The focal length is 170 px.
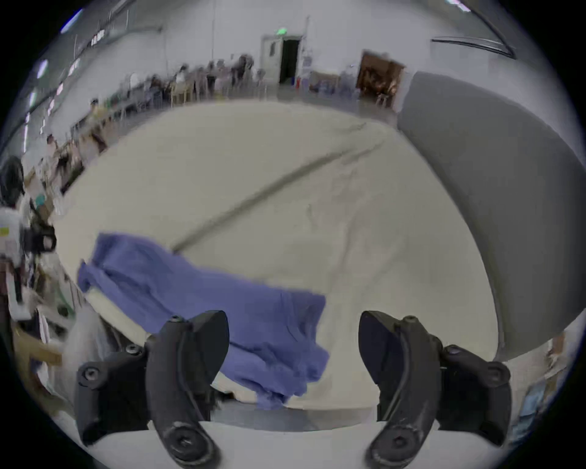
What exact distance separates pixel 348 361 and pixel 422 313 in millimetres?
174

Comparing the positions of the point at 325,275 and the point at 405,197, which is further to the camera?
the point at 405,197

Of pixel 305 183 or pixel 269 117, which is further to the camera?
pixel 269 117

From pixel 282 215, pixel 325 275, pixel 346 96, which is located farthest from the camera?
pixel 346 96

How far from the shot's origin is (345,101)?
4296 millimetres

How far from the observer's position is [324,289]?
275 millimetres

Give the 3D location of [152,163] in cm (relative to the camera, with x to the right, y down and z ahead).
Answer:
(-53.4, -27.0, 48.1)

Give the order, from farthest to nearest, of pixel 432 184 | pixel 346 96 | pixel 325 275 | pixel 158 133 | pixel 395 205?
pixel 346 96
pixel 158 133
pixel 432 184
pixel 395 205
pixel 325 275

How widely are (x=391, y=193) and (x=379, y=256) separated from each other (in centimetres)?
24.2

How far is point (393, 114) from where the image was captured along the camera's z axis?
14.756 ft

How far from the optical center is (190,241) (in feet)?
0.995

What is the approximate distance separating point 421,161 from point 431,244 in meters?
0.592

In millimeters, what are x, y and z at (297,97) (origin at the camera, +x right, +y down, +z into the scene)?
(123, -3762, 3807)

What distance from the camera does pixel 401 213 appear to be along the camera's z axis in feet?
1.333

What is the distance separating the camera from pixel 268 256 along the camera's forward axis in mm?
302

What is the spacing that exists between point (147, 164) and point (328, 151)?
69.8 centimetres

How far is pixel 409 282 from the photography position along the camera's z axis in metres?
0.288

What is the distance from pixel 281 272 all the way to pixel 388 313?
202 mm

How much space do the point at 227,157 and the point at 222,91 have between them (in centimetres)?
468.6

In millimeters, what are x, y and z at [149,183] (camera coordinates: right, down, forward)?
(-453, -161, 409)

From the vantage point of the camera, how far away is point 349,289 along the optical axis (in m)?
0.278

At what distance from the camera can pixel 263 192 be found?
40.2 cm

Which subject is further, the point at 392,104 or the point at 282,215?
the point at 392,104
